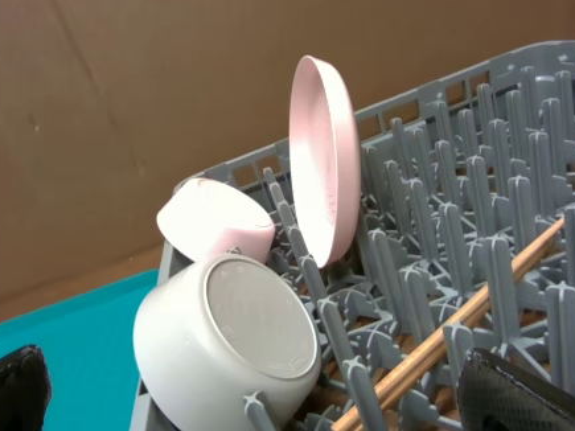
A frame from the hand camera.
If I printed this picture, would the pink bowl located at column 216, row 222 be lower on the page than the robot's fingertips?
No.
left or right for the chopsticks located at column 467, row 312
Right, no doubt.
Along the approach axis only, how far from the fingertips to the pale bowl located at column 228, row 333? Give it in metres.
Estimated 0.11 metres.
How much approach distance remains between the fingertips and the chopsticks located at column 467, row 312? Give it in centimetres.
That'd be 14 centimetres.
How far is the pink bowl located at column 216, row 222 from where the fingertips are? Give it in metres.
I estimate 0.29 metres.
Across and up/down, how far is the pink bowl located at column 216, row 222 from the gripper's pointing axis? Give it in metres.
The sideways and vertical offset from the gripper's axis to the pink bowl located at column 216, row 222 is 0.03 metres left and 0.10 metres down.
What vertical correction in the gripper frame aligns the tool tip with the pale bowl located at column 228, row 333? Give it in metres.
The TCP, moving up or down in the gripper's own frame to center on the pale bowl located at column 228, row 333, needs to go 0.08 metres down.
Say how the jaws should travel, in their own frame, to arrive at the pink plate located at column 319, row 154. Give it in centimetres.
It's 7 centimetres right, 5 centimetres down and 34 centimetres forward.
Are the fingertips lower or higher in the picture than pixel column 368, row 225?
In the picture, the fingertips appear lower than pixel column 368, row 225.
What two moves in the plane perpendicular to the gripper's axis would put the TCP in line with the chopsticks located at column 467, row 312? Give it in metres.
Go 0.13 metres right and 0.10 metres down.
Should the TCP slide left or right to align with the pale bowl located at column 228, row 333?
Hmm, left.
